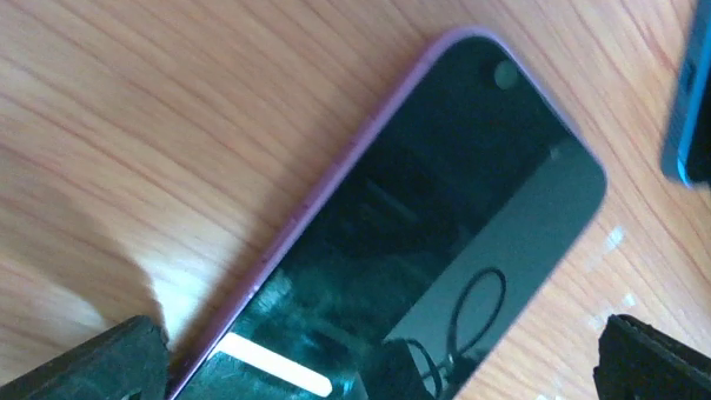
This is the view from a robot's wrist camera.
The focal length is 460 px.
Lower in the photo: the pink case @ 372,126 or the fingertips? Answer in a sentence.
The fingertips are lower in the photo.
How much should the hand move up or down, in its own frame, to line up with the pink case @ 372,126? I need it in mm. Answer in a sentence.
The up/down move of the end effector in its own frame that lines it up with the pink case @ 372,126 is 39 mm up.
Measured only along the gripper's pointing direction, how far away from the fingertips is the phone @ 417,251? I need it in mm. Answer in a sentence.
Moving straight along its axis, the tool tip reaches the level of the phone @ 417,251 after 21 mm.
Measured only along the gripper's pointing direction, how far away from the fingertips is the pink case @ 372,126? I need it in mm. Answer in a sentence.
Moving straight along its axis, the tool tip reaches the level of the pink case @ 372,126 after 23 mm.
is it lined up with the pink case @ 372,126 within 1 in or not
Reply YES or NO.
NO
